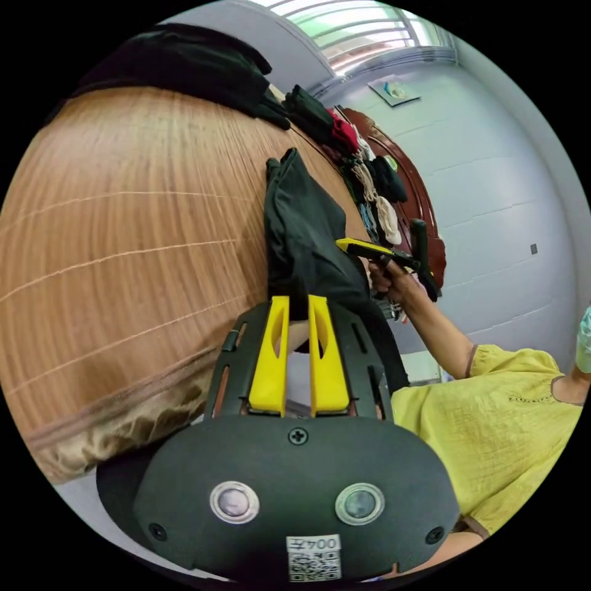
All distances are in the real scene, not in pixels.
[request] Measure how far pixel [160, 401] and pixel [194, 436] are from each other. Roughly is fine.
[reply] ~14 cm
[request] Find the depth of pixel [188, 362]. Roughly is fine.
[reply] ~15 cm
[request] Find the distance between pixel [440, 213] and the camera. Roughly is fine.
[reply] ~148 cm
[request] How far off is pixel [246, 237] from whoever took this picture? Roughly is fine.
[reply] ~26 cm
[request] At what distance from the camera does pixel [194, 436] appear? Roughly is fine.
[reply] ~4 cm
[request] What's the straight distance from pixel [246, 237] over to pixel [167, 205]? Roughly is fine.
[reply] ~13 cm
